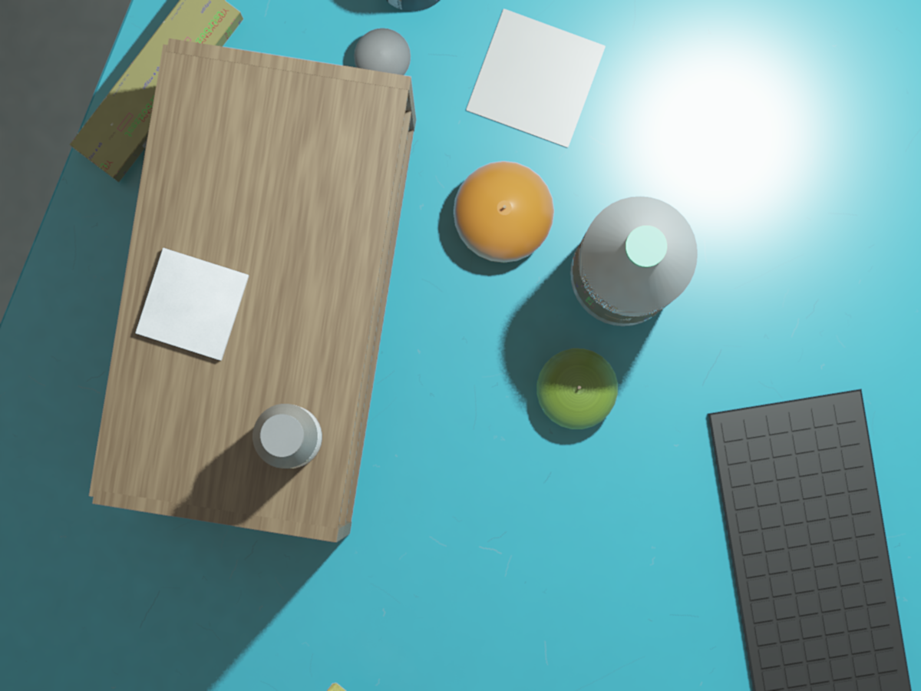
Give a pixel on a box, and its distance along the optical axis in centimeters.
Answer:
[136,87], 243.8 centimeters

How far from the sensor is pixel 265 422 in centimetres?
207.5

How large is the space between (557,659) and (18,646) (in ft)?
1.48

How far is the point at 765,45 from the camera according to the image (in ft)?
8.13

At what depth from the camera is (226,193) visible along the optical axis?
2.20m

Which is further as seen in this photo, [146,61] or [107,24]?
[107,24]

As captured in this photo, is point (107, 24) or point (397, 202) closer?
point (397, 202)

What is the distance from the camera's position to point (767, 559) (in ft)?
8.02

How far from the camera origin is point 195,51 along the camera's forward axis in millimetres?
2202

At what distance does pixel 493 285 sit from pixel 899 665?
1.516 feet

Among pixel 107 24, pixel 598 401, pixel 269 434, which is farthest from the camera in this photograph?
pixel 107 24

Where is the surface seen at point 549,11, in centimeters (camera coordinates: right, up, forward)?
(7.5, 28.1, 248.1)

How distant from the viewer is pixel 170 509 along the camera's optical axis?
218.8 cm

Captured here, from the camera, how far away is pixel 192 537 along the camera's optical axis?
96.96 inches

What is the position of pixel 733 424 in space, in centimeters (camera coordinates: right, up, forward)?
(22.7, -6.6, 245.0)

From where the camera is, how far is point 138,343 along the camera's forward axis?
2194 mm

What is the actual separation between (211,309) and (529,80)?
0.42m

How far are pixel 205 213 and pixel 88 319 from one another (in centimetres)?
30.8
